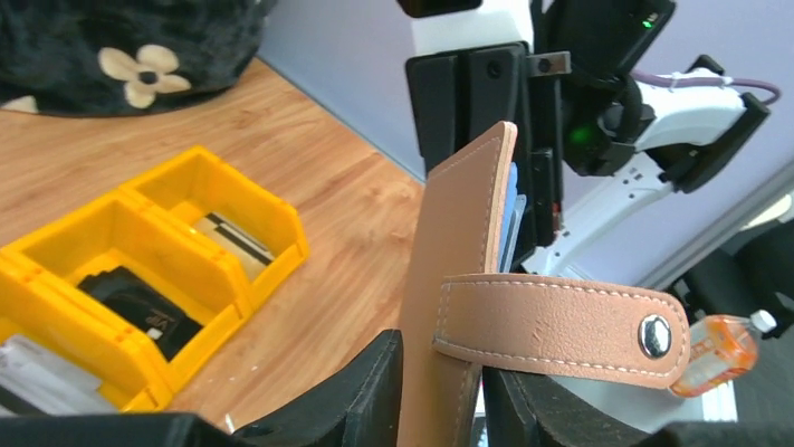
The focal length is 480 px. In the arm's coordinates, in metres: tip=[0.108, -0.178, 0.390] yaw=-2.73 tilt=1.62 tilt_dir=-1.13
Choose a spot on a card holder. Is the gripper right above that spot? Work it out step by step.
Card holder: at (524, 323)
Going straight down, the gripper lands at: (437, 333)
Error right in the picture: about 0.001 m
Error up in the picture: about -0.025 m (as if seen from straight overhead; perspective puts the point's pixel above the landing spot)
Picture right, in the arm's axes = (cos(yaw), sin(yaw)) = (cos(-2.73), sin(-2.73)) = (-0.916, -0.400)
Picture up, in the arm's axes = (-sin(yaw), cos(yaw)) = (0.400, -0.916)
Move = error right * picture right + error up * picture up = 0.001 * (-0.916, -0.400) + (-0.025) * (0.400, -0.916) = (-0.011, 0.023) m
Target = tip + move = (0.108, -0.178) + (-0.011, 0.023) = (0.097, -0.155) m
Length of the move = sqrt((-0.011)^2 + 0.023^2) = 0.025 m
Lined up (within 0.02 m)? 0.025 >= 0.02, so no
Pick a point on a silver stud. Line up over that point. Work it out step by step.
Silver stud: at (652, 329)
Going straight down, the gripper lands at: (437, 333)
Error right in the picture: about 0.023 m
Error up in the picture: about -0.027 m
Picture right, in the arm's axes = (cos(yaw), sin(yaw)) = (cos(-2.73), sin(-2.73)) = (-0.916, -0.400)
Picture up, in the arm's axes = (-sin(yaw), cos(yaw)) = (0.400, -0.916)
Move = error right * picture right + error up * picture up = 0.023 * (-0.916, -0.400) + (-0.027) * (0.400, -0.916) = (-0.032, 0.016) m
Target = tip + move = (0.108, -0.178) + (-0.032, 0.016) = (0.076, -0.162) m
Length of the move = sqrt((-0.032)^2 + 0.016^2) = 0.036 m
Lined up already (within 0.02 m)? 0.036 >= 0.02, so no
